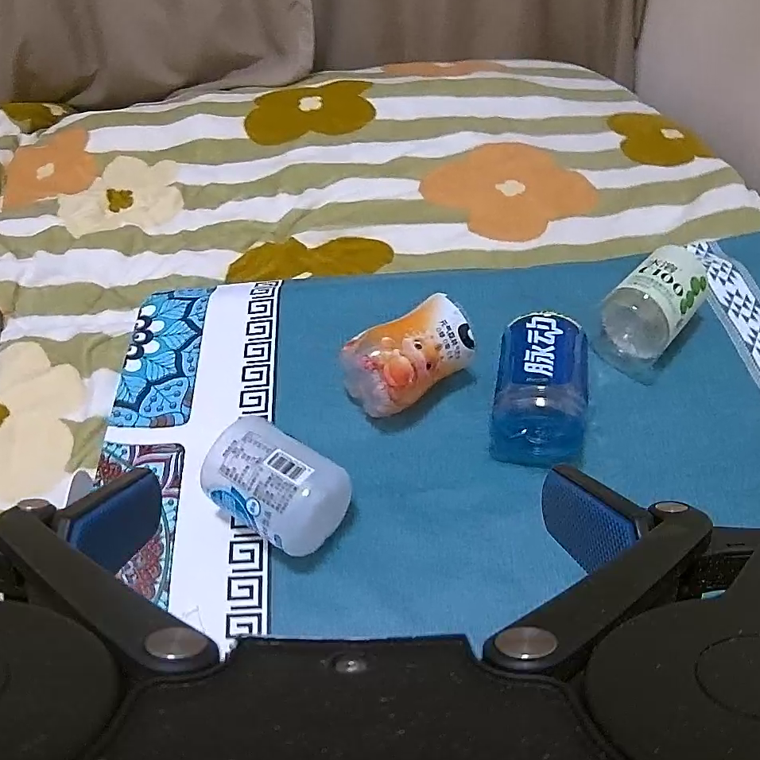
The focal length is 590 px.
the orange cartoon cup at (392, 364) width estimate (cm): 5.1
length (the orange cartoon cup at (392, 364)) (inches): 3.7
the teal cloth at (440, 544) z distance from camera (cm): 34.7
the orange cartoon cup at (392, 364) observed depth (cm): 38.0
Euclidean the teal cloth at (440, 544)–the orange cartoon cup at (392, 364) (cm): 11.8
